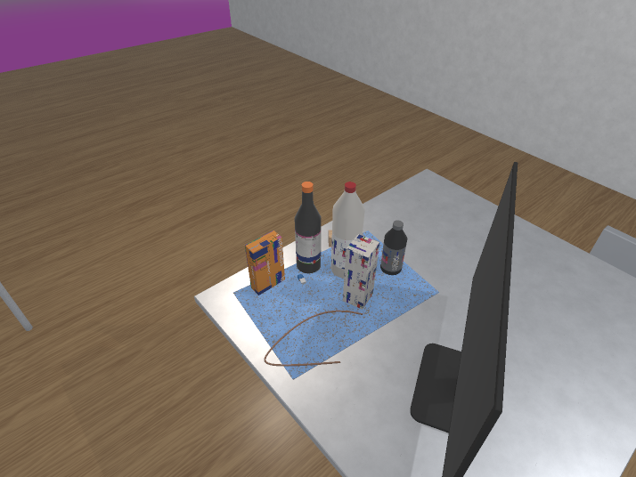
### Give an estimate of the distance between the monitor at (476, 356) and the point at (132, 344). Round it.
~1.6 m

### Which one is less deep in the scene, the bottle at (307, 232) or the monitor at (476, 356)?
the monitor

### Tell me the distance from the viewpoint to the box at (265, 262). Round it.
~1.2 m

